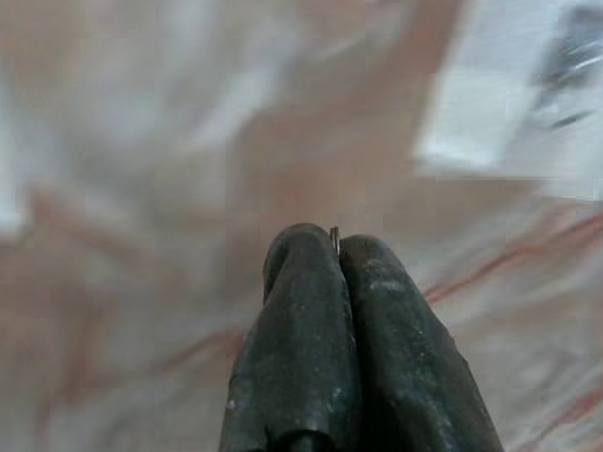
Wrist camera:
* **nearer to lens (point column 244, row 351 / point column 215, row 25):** Point column 244, row 351
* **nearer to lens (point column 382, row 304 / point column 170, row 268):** Point column 382, row 304
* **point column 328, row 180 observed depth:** 14.7 centimetres
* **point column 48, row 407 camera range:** 16.3 centimetres
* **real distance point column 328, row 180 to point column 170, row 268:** 6.0 centimetres
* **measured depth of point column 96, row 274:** 13.9 centimetres
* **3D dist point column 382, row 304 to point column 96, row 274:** 10.6 centimetres
